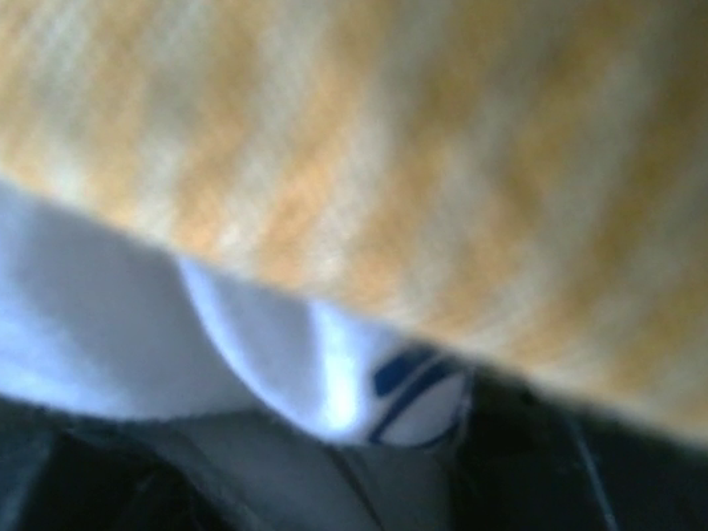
Q1. Give me the range from the camera to the point at <593, 494>.
[1] 0.015 m [2] 0.032 m
A1. [2] 0.032 m

Q2. Give me the range from the camera to the point at <586, 470>.
[1] 0.033 m [2] 0.021 m
A2. [1] 0.033 m

Q3. Give me the range from the camera to the point at <622, 479>.
[1] 0.022 m [2] 0.033 m [3] 0.048 m
A3. [2] 0.033 m

Q4. Give me the range from the camera to the point at <631, 511>.
[1] 0.011 m [2] 0.031 m [3] 0.019 m [4] 0.007 m
A4. [2] 0.031 m

Q5. Give me the range from the camera to the point at <84, 507>.
A5. 0.031 m

Q6. Give me the range from the camera to the point at <654, 462>.
[1] 0.034 m [2] 0.016 m [3] 0.143 m [4] 0.070 m
A6. [1] 0.034 m

Q7. what is distance of the point at <522, 511> to the camera
[1] 0.050 m [2] 0.031 m
A7. [2] 0.031 m

Q8. Work out how far the point at <593, 494> is from the point at <654, 462>.
A8. 0.005 m

